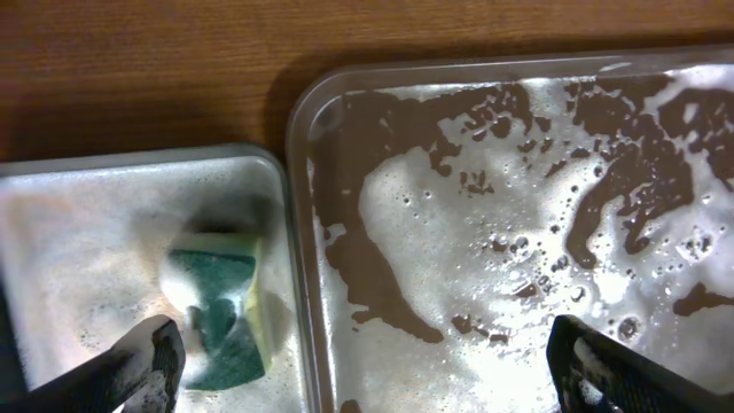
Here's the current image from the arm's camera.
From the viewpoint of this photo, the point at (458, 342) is 27.8 centimeters away.
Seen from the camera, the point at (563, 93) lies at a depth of 26.3 centimeters.
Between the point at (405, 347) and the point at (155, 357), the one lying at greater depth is the point at (405, 347).
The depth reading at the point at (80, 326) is 23.5 centimeters.
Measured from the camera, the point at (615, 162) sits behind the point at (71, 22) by 6.3 centimeters.
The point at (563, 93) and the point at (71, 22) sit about 31.6 centimeters from each other.
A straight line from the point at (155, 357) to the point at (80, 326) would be 20.8 centimeters long.
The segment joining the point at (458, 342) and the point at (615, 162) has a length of 17.9 centimeters.
